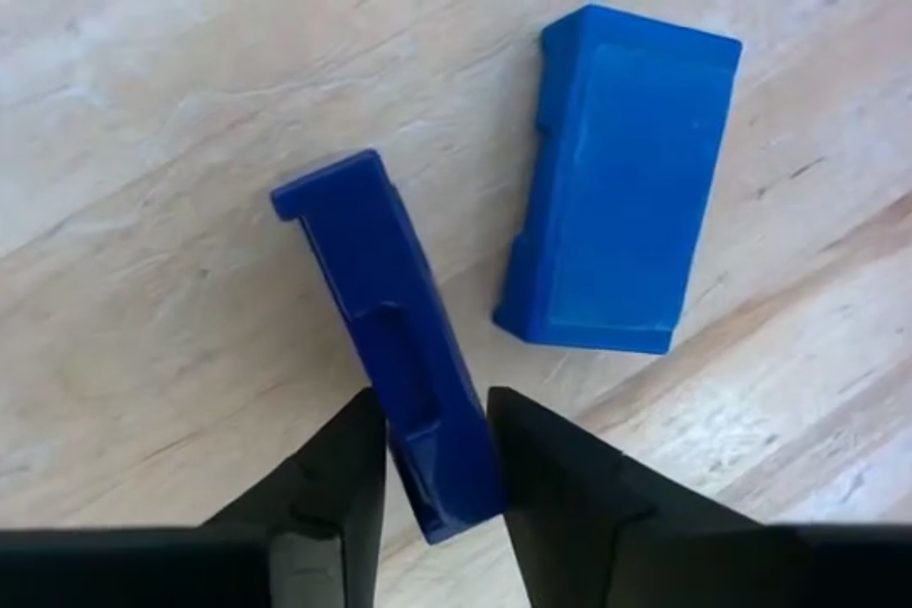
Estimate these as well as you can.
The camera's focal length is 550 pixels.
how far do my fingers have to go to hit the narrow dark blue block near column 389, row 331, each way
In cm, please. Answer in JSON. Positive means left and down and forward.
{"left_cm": 0.9, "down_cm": -2.6, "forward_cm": -2.4}

